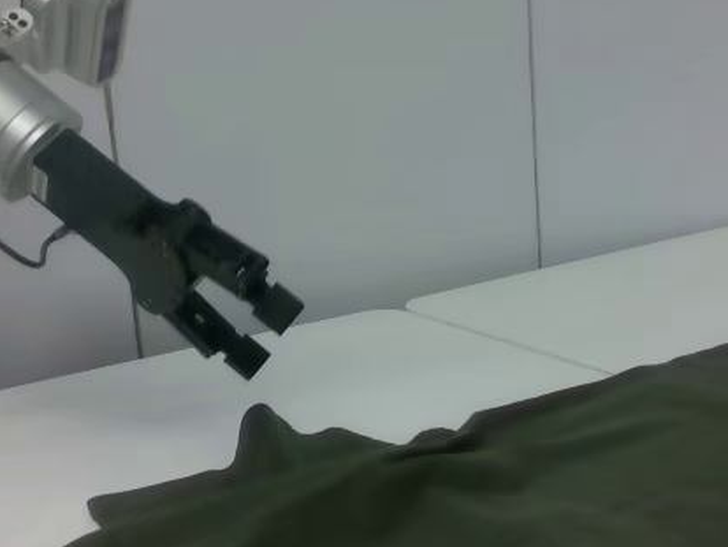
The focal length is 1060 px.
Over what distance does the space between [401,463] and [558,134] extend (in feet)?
1.861

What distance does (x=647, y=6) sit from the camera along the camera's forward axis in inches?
40.75

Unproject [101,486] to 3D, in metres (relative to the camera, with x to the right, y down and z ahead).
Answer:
(-0.142, 0.115, 0.577)

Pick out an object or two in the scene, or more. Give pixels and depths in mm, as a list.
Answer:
- pale wall [389, 32]: 915 mm
- cloth [268, 451]: 546 mm

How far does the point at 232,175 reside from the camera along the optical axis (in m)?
0.872

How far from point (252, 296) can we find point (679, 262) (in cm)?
53.9

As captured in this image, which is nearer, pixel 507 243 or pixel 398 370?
pixel 398 370

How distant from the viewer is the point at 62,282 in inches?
32.45

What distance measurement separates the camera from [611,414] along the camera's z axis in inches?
24.21

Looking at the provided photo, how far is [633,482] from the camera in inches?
20.48

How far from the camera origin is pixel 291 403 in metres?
0.684

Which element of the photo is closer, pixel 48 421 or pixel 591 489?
pixel 591 489

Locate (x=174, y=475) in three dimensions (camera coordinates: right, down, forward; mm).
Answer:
(-103, 110, 582)

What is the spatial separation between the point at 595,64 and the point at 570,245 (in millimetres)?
176

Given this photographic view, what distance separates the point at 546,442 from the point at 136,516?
21.7 cm

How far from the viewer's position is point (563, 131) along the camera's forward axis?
3.339 feet

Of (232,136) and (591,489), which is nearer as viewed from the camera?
(591,489)

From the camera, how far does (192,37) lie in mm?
837
